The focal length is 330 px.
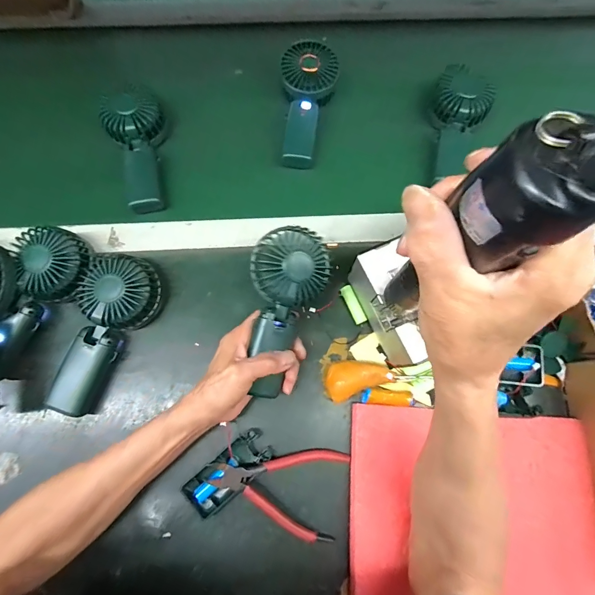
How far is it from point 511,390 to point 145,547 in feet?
1.434

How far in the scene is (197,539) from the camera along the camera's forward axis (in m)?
0.344

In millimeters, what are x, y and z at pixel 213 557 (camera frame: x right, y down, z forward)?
(-88, 273, 341)

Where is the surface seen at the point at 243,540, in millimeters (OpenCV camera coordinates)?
(-57, 259, 347)

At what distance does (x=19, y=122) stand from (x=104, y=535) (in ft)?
3.525

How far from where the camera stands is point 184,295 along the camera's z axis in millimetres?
401

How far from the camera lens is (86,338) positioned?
14.31 inches

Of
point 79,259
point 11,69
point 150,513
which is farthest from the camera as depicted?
point 11,69

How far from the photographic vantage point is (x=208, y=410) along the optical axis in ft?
1.038

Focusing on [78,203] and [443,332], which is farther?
[78,203]

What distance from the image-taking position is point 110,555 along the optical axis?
1.094 ft

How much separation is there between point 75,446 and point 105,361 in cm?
9.6

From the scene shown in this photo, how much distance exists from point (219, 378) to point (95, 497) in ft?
0.516

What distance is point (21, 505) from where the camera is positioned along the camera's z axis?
29.4 centimetres

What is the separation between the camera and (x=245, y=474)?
0.339 m

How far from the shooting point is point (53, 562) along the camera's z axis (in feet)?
0.981

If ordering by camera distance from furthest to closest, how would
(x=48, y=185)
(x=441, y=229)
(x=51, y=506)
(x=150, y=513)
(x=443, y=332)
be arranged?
(x=48, y=185)
(x=150, y=513)
(x=51, y=506)
(x=443, y=332)
(x=441, y=229)

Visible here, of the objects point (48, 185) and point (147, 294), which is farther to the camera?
point (48, 185)

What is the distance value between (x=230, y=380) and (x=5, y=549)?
23.3 centimetres

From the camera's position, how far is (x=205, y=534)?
346 millimetres

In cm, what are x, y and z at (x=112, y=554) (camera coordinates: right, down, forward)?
(-19.0, 26.3, 33.4)

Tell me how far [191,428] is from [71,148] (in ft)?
3.820
